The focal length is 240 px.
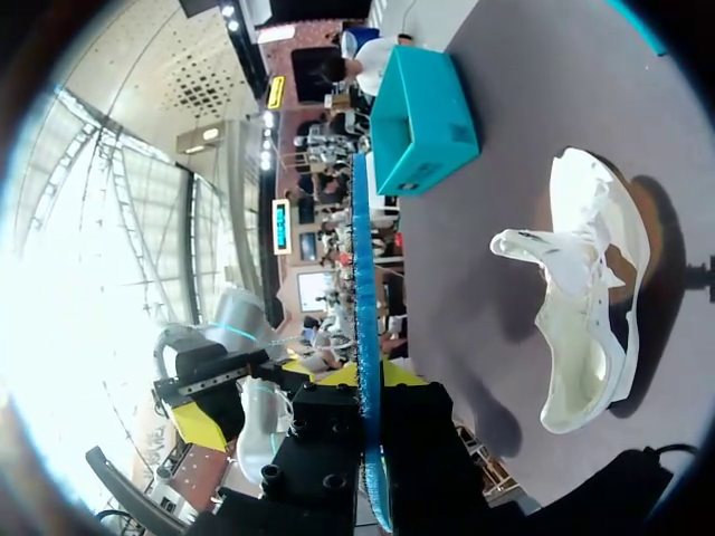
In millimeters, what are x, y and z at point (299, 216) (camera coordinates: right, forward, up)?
(-2184, 6625, 1746)

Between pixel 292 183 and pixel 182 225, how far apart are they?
139.05 inches

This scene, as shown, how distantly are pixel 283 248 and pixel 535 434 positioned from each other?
720.5cm

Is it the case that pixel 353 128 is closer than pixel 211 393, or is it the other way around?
pixel 211 393

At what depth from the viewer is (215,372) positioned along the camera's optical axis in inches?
6.53

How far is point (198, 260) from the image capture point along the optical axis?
18.000 feet

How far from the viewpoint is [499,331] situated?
1.282 ft

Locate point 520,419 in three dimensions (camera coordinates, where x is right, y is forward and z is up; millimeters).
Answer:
(266, 306, -263)

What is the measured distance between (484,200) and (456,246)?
0.156 m

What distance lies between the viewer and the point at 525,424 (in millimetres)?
287

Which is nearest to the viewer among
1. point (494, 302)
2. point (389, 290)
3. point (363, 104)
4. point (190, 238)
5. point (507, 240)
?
point (507, 240)

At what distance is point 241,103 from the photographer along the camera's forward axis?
4490mm

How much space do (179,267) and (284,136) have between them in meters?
4.650

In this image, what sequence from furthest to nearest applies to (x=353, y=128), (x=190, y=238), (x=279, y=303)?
(x=279, y=303)
(x=190, y=238)
(x=353, y=128)

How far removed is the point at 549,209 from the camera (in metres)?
0.251

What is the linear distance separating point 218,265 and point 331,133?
491.7cm

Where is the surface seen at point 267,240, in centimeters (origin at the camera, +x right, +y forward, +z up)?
(-325.6, 668.6, 104.8)

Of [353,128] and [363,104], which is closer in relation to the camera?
[353,128]

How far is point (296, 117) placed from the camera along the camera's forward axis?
5.283m

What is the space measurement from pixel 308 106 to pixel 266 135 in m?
1.498

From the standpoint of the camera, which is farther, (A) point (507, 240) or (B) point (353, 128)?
(B) point (353, 128)

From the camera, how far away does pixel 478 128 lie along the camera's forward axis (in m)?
0.365

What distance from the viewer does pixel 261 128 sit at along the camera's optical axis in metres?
5.281
